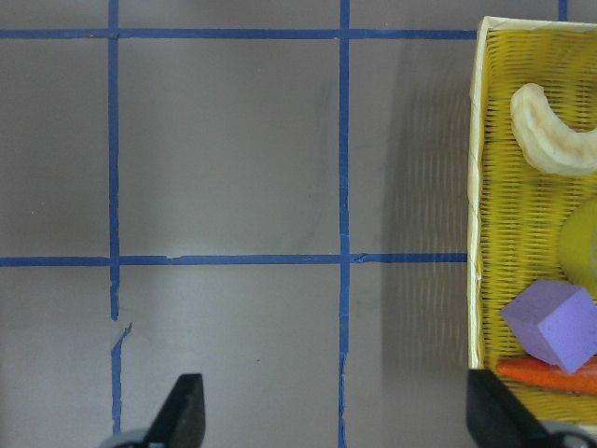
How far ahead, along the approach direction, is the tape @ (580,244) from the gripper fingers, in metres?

0.273

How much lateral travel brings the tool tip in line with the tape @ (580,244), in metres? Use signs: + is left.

-0.266

